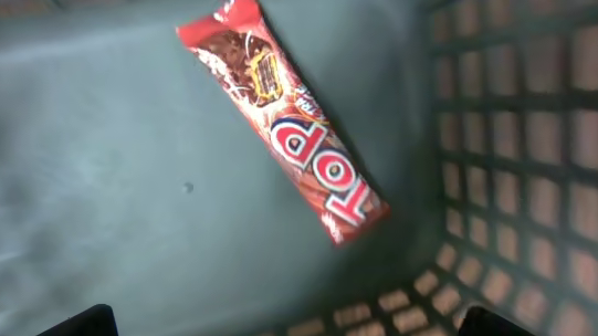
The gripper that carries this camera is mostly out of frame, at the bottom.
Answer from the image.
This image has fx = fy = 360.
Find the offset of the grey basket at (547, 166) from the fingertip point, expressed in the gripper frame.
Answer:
14.8 centimetres right; 0.1 centimetres up; 11.7 centimetres forward
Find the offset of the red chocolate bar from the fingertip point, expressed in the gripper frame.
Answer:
0.3 centimetres right; 1.8 centimetres up; 16.0 centimetres forward
